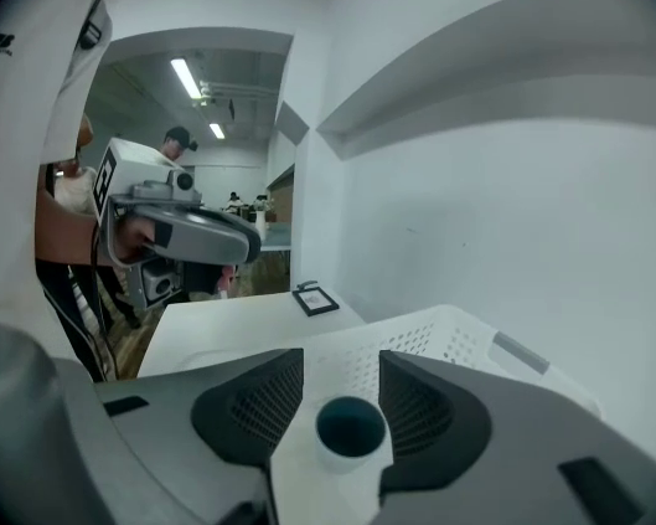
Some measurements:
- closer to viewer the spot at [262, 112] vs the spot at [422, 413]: the spot at [422, 413]
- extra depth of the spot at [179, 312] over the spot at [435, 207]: 6.6 cm
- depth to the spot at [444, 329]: 25.6 cm
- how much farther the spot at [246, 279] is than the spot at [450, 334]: 223.4 cm
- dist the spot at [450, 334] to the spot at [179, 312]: 70.8 cm
